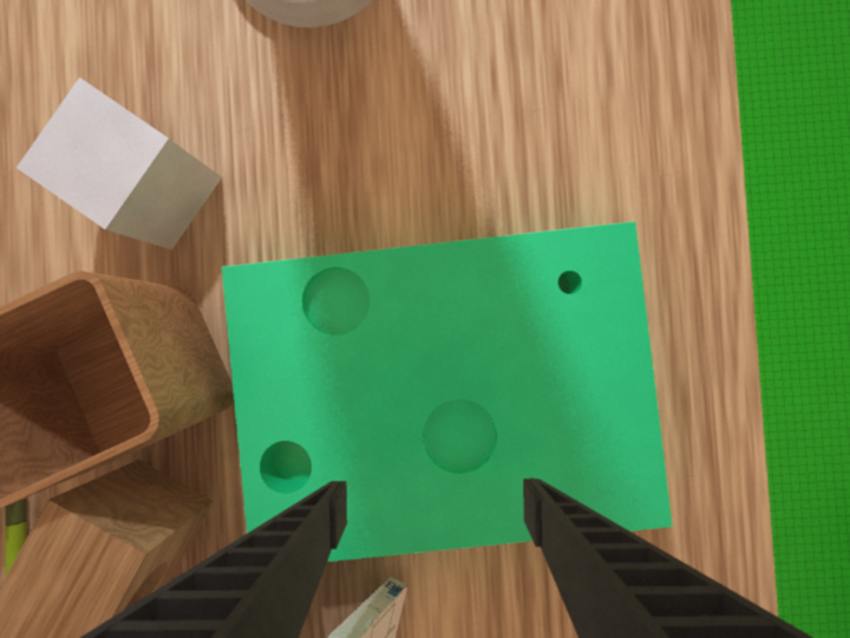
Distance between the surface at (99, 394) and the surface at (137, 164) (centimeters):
12 centimetres
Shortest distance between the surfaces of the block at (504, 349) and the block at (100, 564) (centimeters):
3 centimetres
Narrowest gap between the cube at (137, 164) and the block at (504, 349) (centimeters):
4 centimetres
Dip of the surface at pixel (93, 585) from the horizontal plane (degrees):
0 degrees
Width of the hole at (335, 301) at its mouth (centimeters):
3 centimetres
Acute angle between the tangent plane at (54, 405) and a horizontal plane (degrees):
90 degrees
